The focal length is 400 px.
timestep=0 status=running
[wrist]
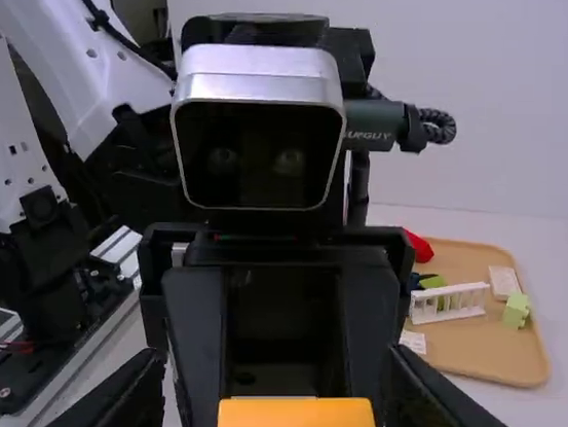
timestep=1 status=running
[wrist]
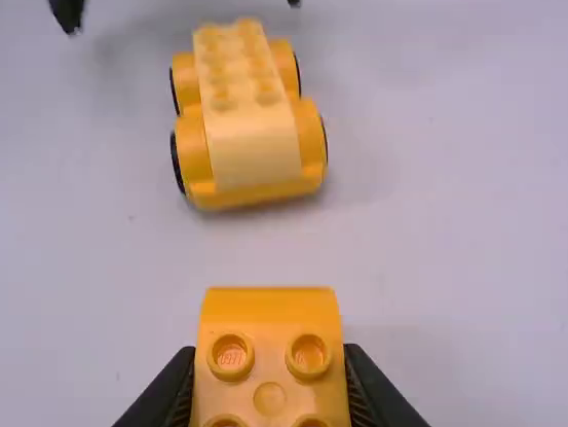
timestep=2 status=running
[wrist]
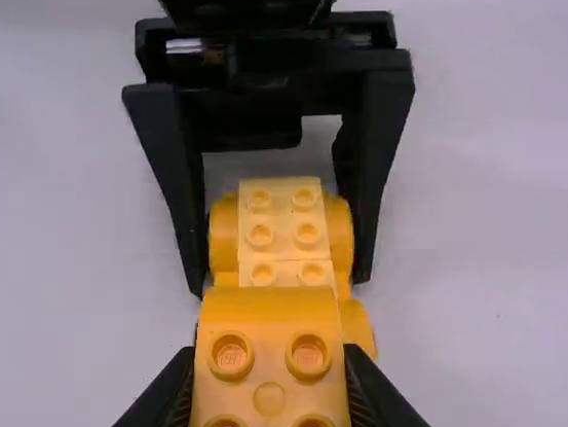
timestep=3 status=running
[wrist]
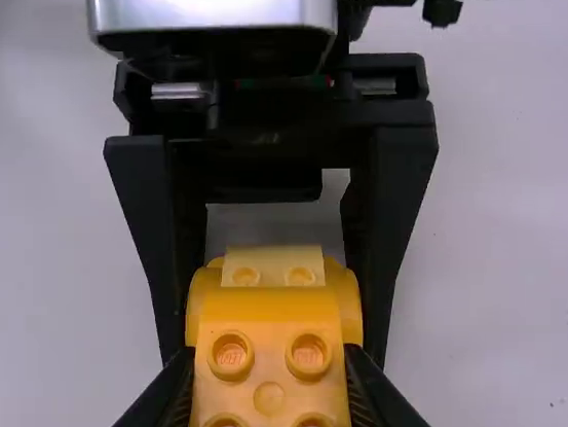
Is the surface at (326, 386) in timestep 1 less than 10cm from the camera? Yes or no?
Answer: yes
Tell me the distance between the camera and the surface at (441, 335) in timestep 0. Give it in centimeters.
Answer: 47.7cm.
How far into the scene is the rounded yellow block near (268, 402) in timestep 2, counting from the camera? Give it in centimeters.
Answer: I'd estimate 7.8cm.
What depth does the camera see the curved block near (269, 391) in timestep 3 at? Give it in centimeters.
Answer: Around 8.4cm.
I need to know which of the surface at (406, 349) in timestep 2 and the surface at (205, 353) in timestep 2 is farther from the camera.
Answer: I think the surface at (406, 349) in timestep 2.
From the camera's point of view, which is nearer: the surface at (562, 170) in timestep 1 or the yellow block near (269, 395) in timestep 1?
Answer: The yellow block near (269, 395) in timestep 1, it seems.
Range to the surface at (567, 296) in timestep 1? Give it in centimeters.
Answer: I'd say 14.2cm.
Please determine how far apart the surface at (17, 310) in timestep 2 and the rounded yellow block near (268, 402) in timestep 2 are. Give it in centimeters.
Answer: Roughly 13.5cm.
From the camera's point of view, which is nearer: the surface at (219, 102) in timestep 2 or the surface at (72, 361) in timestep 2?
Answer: The surface at (72, 361) in timestep 2 is nearer the lens.
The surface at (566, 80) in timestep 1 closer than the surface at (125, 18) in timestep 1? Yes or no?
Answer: yes
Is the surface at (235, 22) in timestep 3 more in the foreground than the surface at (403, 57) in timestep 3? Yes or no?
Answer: yes
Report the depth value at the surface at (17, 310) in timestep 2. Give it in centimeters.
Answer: About 16.1cm.
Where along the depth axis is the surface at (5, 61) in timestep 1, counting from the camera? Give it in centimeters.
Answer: It's about 25.1cm away.
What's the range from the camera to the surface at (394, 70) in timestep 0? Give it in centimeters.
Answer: About 69.0cm from the camera.
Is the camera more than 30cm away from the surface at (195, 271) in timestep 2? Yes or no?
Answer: no
